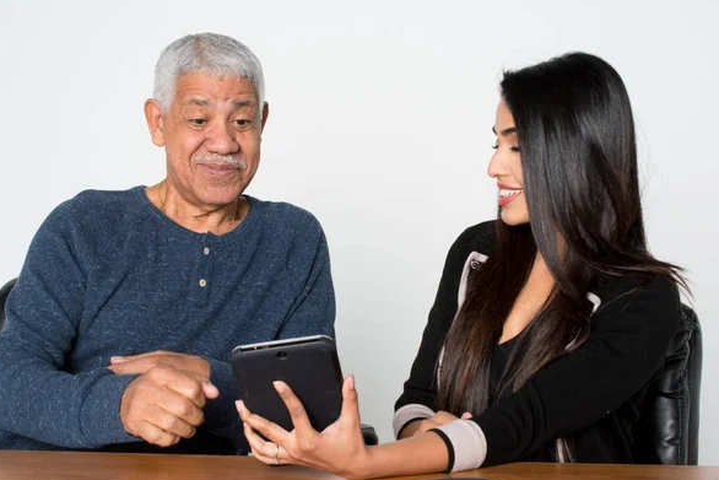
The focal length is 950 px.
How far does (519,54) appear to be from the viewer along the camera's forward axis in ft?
13.3

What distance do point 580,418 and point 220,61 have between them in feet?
4.36

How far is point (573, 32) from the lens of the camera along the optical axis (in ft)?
13.2

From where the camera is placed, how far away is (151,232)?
263cm

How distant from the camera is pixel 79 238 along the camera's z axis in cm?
252

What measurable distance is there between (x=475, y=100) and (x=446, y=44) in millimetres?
279

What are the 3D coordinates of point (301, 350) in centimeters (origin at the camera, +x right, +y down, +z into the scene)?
(-11, 20, 175)

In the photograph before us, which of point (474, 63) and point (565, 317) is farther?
point (474, 63)

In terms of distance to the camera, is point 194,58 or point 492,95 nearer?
point 194,58

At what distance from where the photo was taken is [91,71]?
4287 mm

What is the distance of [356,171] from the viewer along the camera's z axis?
4118mm

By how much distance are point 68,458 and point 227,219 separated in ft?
3.28

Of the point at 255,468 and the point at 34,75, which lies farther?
the point at 34,75

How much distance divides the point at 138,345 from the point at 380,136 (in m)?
1.86

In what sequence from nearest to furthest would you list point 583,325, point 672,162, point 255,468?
1. point 255,468
2. point 583,325
3. point 672,162

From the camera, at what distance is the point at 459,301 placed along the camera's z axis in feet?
8.52

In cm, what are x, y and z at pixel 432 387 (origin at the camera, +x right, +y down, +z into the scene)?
(20, 40, 256)

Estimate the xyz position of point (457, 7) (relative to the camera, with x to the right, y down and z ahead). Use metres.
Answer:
(0.43, -1.01, 4.13)

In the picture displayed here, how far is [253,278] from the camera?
2676mm

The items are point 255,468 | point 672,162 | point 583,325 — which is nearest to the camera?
point 255,468

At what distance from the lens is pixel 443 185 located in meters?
4.13

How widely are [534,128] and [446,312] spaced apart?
0.62 meters

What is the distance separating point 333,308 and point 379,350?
1514mm
